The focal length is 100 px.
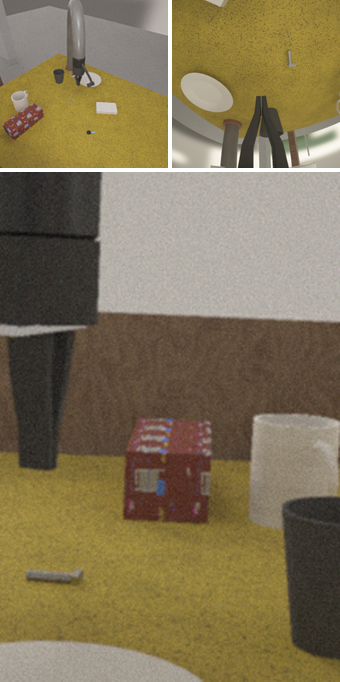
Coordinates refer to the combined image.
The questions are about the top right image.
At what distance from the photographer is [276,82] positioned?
24.4 cm

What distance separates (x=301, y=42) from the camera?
0.548 ft

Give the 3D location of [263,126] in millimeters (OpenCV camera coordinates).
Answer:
(21, 130, 276)

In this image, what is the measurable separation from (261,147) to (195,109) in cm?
209.1

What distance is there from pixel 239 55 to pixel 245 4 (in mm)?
103

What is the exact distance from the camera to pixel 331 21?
12.4 cm

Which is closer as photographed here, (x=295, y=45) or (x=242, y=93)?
(x=295, y=45)

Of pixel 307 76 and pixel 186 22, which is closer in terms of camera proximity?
pixel 186 22

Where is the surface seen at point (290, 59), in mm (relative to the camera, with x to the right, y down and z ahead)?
(71, -52, 188)

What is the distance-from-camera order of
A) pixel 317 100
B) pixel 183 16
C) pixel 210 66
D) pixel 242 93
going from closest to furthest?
pixel 183 16 < pixel 210 66 < pixel 242 93 < pixel 317 100

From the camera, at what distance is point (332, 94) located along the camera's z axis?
277mm

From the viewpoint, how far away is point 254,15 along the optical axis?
0.139 metres

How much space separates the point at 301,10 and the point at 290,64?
0.115 meters

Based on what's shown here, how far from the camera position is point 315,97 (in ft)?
0.938

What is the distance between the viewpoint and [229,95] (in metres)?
0.257

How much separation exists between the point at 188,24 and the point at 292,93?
320mm

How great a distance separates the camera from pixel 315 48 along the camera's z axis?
17.2 cm
